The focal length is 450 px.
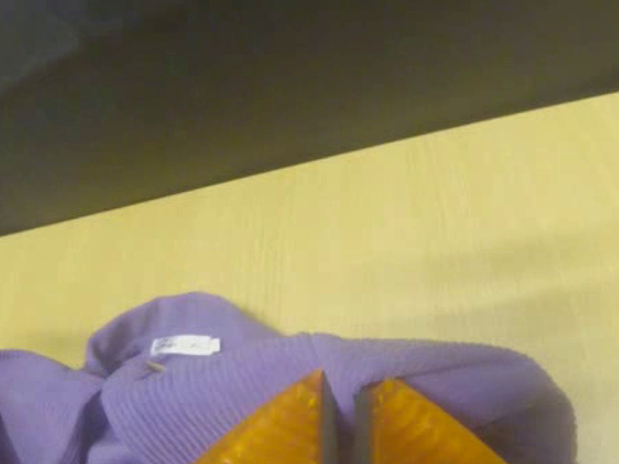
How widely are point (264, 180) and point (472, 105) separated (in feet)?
0.588

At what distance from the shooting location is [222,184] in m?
0.373

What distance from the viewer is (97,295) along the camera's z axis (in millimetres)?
351

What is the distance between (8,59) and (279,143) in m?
0.241

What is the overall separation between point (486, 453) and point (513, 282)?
16.3cm

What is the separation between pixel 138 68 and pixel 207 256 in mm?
167

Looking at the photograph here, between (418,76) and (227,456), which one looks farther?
(418,76)

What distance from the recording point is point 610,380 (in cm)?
17.6

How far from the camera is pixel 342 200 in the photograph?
0.314 metres

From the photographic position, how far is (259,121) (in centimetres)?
31.4

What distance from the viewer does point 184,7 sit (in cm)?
22.8

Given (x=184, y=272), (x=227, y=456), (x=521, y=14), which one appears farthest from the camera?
(x=184, y=272)

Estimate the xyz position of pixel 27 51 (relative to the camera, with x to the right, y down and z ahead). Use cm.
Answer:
(-21.9, -14.6, 25.2)

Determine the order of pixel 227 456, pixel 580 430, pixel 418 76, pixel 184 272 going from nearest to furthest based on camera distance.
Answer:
pixel 227 456
pixel 580 430
pixel 418 76
pixel 184 272

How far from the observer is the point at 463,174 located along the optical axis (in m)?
0.286

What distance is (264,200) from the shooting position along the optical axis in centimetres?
34.2

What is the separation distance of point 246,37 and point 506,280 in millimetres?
232

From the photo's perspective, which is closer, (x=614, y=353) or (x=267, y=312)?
(x=614, y=353)

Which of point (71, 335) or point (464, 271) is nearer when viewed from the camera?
point (464, 271)

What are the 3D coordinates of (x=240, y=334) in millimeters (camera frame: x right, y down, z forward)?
(-42, 71, 256)

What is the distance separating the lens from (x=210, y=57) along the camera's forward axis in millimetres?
263

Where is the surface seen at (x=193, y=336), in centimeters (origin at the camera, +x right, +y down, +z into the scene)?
(-7.4, 7.7, 26.7)

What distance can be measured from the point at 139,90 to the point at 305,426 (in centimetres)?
27.9
